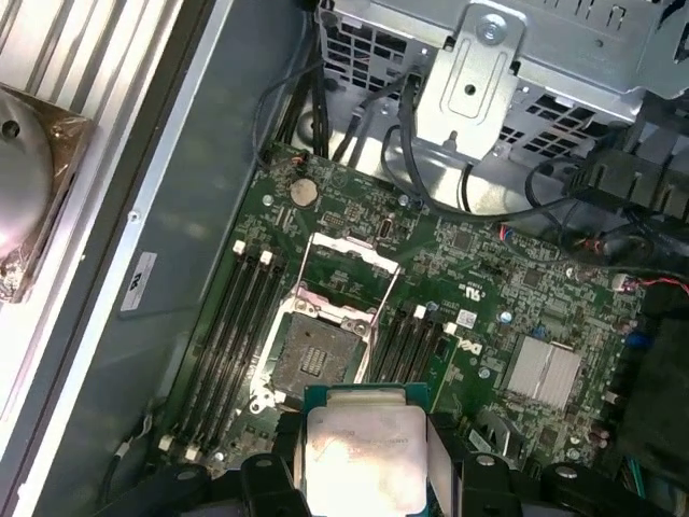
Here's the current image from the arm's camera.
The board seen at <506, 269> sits 316 mm from the camera.
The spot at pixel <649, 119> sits 237 mm from the camera.
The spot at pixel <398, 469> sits 147 mm from the camera.
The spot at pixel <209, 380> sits 312 mm from the camera.
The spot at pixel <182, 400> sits 310 mm from the camera.
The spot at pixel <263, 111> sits 290 mm from the camera.
